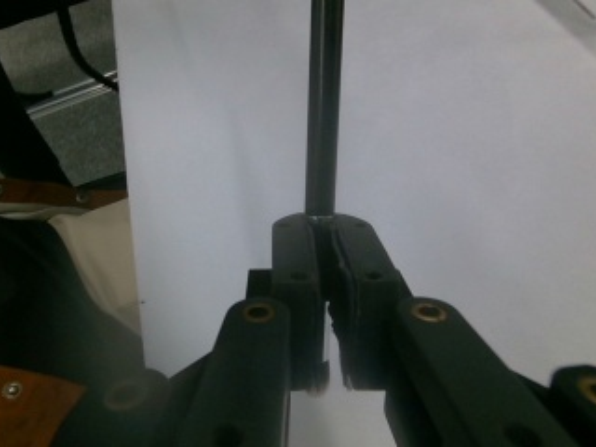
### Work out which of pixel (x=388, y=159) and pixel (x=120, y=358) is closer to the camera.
pixel (x=388, y=159)

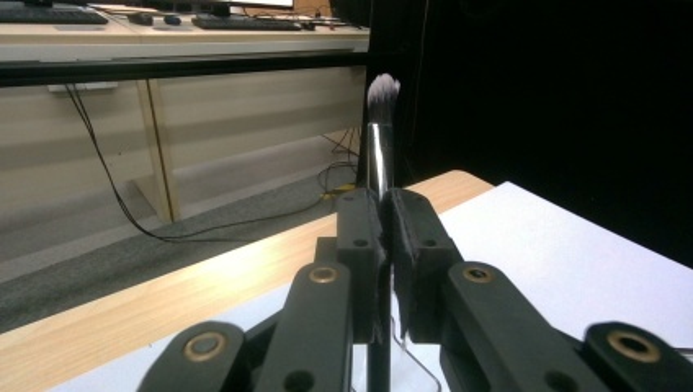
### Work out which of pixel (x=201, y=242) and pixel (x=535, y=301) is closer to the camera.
pixel (x=535, y=301)

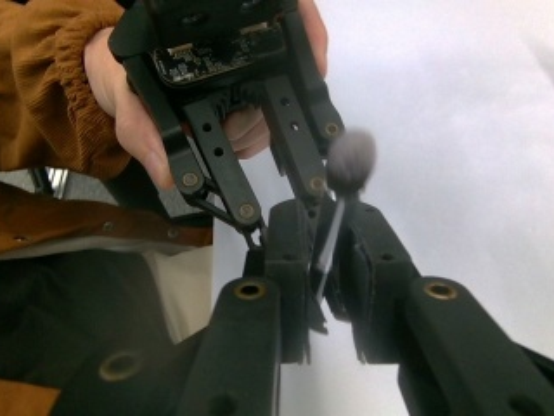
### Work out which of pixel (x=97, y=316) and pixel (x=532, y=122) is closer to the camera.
pixel (x=532, y=122)

